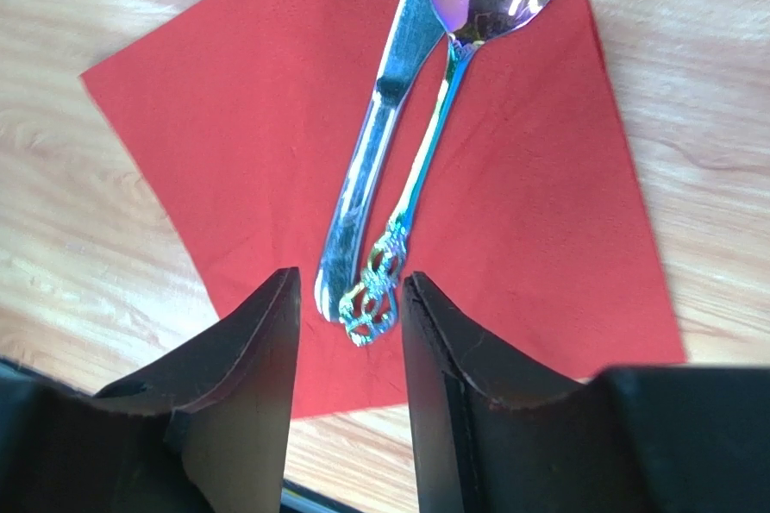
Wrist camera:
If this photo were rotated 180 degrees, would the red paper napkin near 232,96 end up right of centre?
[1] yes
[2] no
1
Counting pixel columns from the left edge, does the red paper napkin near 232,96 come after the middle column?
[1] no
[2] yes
1
